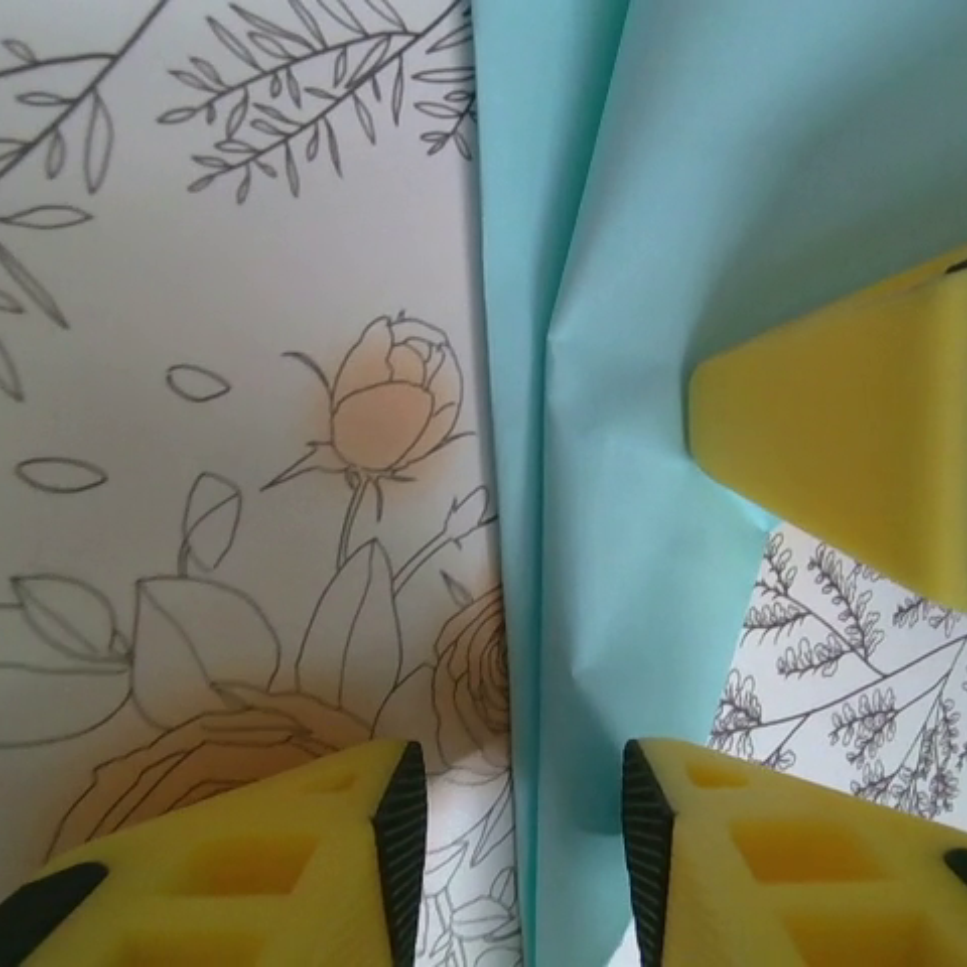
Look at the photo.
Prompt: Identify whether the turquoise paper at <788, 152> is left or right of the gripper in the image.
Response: right

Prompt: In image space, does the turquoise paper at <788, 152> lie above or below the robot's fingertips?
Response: above

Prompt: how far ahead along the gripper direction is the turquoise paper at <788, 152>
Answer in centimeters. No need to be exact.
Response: about 3 cm

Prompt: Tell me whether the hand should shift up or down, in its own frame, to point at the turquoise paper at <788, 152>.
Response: up

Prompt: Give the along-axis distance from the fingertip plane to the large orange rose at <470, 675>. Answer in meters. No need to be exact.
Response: about 0.01 m

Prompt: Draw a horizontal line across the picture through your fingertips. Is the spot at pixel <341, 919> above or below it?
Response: below

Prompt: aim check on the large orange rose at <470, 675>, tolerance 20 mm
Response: yes

